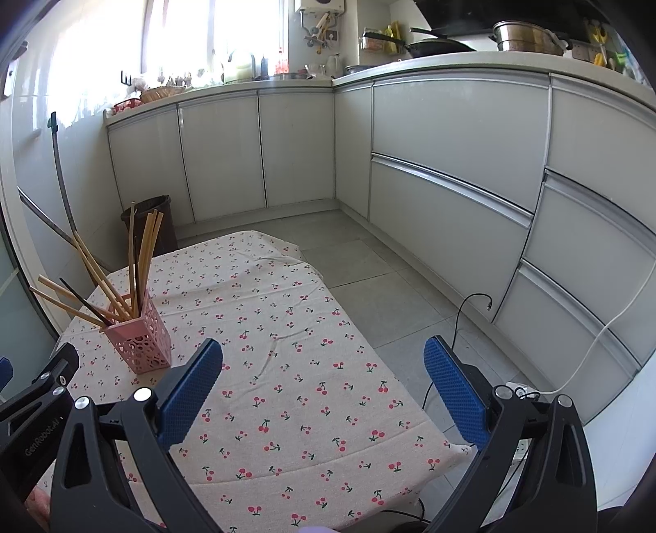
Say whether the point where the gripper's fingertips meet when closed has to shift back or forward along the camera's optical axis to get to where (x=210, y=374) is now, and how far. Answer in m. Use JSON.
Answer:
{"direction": "back", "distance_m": 0.037}

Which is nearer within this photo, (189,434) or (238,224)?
(189,434)

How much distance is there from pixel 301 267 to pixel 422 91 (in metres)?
0.643

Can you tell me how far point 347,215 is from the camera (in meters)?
1.423

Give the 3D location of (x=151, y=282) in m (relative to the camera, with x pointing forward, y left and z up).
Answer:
(0.463, 0.379, -0.026)

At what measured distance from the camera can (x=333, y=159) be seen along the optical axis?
1.299 metres

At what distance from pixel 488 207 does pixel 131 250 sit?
0.722 metres

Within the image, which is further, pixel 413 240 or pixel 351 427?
pixel 413 240

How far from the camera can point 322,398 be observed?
27.7 centimetres

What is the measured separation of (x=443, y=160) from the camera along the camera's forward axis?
620mm

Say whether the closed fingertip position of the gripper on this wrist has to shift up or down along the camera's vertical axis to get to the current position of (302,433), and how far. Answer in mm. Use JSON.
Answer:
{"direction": "down", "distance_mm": 143}

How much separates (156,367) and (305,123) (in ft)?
4.068

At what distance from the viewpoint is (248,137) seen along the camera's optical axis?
3.540ft

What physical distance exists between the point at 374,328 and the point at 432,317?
0.196 metres

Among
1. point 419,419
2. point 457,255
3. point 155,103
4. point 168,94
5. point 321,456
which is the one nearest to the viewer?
point 321,456

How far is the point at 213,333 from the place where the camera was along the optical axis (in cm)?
36.4

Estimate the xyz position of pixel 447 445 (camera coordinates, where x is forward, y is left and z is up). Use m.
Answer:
(0.207, -0.139, -0.194)

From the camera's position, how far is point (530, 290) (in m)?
0.444

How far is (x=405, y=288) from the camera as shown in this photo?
86.6 centimetres

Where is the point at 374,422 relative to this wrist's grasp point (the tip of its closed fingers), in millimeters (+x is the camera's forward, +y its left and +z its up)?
(116, -56, -135)

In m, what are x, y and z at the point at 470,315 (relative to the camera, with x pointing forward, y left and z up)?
(0.691, -0.463, -0.139)

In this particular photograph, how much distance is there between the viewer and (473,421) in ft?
0.201

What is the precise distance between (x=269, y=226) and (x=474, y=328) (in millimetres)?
1085

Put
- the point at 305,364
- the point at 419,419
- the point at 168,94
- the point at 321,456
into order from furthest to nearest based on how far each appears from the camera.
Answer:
the point at 168,94
the point at 305,364
the point at 419,419
the point at 321,456

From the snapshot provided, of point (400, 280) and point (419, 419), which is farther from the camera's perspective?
point (400, 280)

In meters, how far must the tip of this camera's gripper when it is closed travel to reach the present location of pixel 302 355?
0.221

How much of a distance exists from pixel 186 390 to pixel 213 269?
1.544ft
